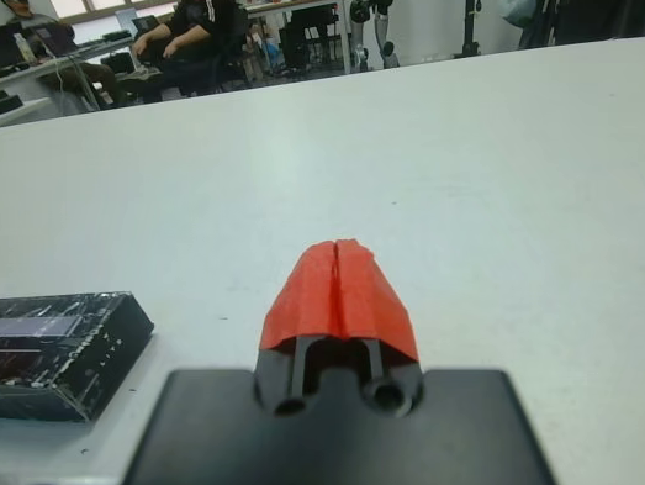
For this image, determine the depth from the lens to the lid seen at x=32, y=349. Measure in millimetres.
154 mm.

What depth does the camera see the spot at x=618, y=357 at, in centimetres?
12.7 cm.

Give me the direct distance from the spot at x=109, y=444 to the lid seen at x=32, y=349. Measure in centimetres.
5.5 cm.

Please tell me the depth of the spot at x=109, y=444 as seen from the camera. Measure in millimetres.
135 mm.

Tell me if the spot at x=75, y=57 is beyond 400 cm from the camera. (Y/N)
N.

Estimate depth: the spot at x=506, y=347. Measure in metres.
0.140 m.

